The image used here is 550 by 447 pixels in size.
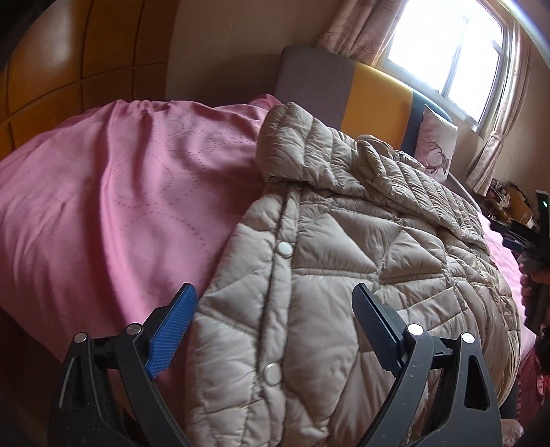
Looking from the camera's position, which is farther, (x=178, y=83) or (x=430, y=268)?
(x=178, y=83)

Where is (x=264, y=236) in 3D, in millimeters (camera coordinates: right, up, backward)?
(-9, -5, -172)

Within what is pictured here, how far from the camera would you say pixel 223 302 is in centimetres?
12.2

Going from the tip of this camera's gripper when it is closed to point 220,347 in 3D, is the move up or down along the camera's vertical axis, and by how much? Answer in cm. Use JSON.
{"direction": "down", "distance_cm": 3.0}

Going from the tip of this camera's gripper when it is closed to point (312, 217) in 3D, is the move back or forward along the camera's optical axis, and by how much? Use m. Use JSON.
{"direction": "forward", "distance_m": 0.077}

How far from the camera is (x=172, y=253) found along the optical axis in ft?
0.547

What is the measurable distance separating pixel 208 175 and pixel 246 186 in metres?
0.057

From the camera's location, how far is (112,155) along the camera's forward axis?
9.82 inches

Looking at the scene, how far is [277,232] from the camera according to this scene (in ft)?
0.591

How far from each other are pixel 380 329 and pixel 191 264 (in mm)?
142

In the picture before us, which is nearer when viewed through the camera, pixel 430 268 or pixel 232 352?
pixel 232 352

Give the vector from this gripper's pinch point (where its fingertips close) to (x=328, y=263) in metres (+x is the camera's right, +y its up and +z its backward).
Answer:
(0.042, 0.008, -0.035)

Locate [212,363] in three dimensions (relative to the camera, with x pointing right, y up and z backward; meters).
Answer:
(-0.034, -0.072, -0.094)

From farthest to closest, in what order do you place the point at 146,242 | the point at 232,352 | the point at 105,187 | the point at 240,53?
the point at 240,53
the point at 105,187
the point at 146,242
the point at 232,352

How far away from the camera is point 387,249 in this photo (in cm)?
19.8

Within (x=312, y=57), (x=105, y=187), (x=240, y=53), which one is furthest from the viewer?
(x=240, y=53)

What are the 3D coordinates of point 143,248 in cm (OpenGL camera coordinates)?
(-11.6, -1.7, -16.1)

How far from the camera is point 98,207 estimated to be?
0.557 feet

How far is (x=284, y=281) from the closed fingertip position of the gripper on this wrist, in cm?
1.6

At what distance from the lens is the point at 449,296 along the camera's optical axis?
0.495 feet

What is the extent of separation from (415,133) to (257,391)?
52.06 inches

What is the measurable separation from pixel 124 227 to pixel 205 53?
4.608ft

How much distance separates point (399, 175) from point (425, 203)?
0.064 m

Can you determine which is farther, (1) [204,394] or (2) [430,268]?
(2) [430,268]

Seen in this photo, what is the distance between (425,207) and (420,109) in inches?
42.40

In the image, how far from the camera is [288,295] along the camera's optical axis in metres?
0.139

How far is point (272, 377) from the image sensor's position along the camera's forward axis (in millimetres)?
101
